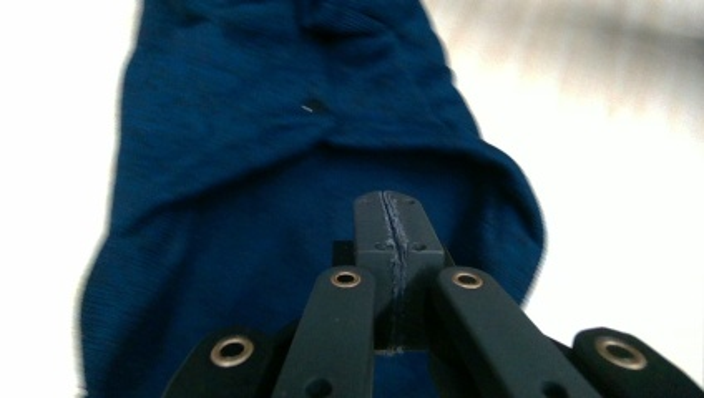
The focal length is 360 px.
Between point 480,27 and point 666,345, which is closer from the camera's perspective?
point 666,345

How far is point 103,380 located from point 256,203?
9.8cm

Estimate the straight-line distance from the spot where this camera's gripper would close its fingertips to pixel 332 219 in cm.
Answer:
8.2

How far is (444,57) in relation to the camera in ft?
0.783

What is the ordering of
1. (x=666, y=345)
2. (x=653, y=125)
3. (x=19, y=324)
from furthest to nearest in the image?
(x=653, y=125), (x=666, y=345), (x=19, y=324)

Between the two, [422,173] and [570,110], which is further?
[570,110]

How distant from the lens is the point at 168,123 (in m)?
0.199

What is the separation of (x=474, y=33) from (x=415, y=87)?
84 millimetres

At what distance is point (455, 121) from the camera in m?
0.218

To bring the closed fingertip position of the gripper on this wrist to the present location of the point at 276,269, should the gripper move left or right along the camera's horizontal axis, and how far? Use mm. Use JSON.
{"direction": "left", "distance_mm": 48}

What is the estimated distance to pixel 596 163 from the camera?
0.736 feet

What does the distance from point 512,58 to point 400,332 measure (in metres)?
0.244

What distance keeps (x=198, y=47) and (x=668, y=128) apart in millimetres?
309

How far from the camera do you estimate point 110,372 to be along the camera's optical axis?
0.146 metres

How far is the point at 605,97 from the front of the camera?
248 millimetres

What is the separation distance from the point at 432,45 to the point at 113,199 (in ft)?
0.692

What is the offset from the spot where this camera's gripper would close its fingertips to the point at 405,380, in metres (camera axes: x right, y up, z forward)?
(0.015, -0.077, 0.053)

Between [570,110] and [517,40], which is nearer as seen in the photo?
[570,110]

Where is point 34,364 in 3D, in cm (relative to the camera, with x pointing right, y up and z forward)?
(-13.7, -7.1, 15.5)

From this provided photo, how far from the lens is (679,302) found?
19.2 centimetres

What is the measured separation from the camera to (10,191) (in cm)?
18.5

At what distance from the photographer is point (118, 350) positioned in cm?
14.9

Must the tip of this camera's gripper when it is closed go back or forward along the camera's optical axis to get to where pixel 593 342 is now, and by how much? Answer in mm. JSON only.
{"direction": "back", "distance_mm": 55}

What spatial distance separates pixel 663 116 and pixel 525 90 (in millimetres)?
95

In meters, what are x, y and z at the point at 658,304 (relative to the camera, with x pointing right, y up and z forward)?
(0.163, -0.056, 0.190)

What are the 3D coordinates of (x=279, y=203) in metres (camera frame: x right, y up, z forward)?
(-0.039, -0.002, 0.193)

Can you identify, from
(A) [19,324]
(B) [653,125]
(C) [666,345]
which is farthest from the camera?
(B) [653,125]
